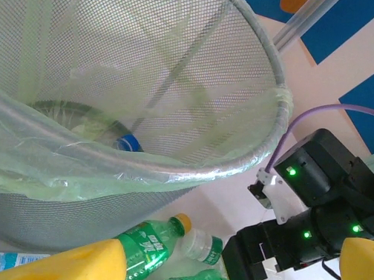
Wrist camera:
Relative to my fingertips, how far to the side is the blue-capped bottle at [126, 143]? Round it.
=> 0.16 meters left
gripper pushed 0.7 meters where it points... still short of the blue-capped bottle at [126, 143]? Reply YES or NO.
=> NO
